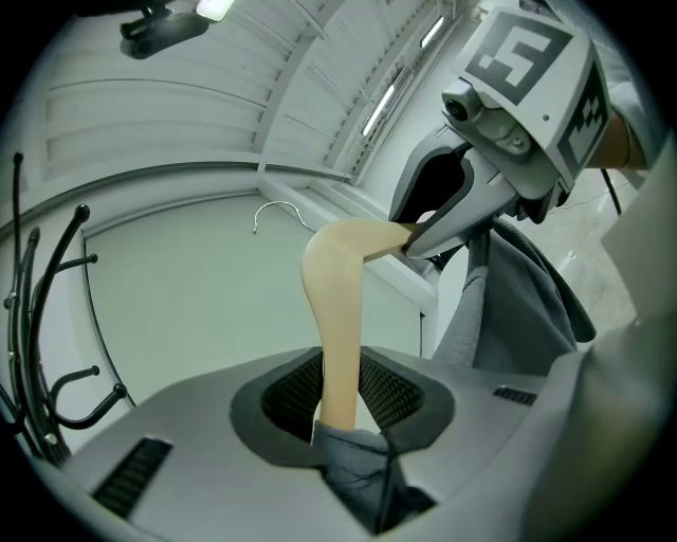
Prompt: I'm trying to figure out how much farther back pixel 279,144 is than pixel 284,272. Any idea?
Response: 71.9cm

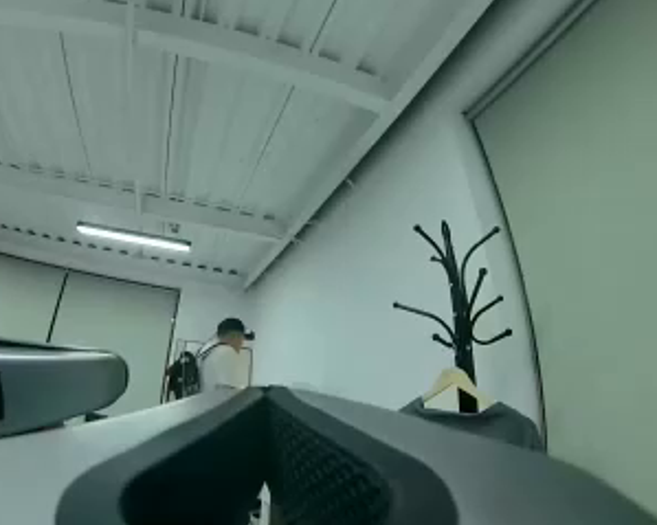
Prompt: I'm trying to figure out how much farther back pixel 40,227 is than pixel 82,119. Any idea?
Response: 163.5cm

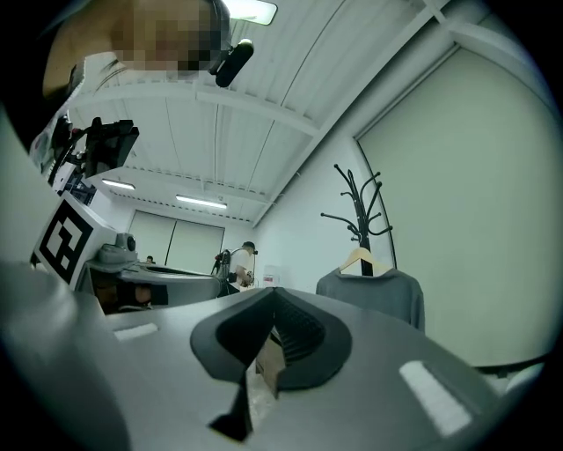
Prompt: I'm trying to figure out how much farther back pixel 223,132 is than pixel 365,133. Any idea?
Response: 44.5cm

